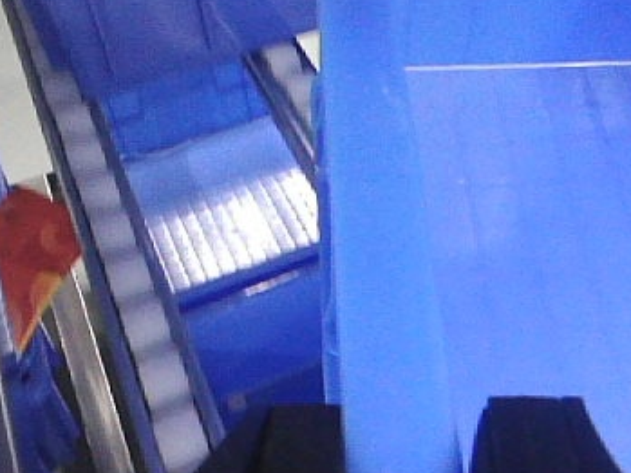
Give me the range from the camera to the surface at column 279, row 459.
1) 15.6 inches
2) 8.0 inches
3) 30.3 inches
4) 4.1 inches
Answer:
4
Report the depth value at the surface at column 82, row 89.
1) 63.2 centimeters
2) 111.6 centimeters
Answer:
1
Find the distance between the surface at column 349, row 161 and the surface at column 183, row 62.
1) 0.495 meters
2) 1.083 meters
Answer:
1
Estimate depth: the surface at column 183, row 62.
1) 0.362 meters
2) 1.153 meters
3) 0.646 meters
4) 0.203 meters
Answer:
3
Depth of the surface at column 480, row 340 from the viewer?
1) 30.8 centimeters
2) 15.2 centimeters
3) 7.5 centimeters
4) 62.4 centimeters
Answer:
1
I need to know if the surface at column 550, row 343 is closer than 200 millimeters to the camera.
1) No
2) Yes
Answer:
1
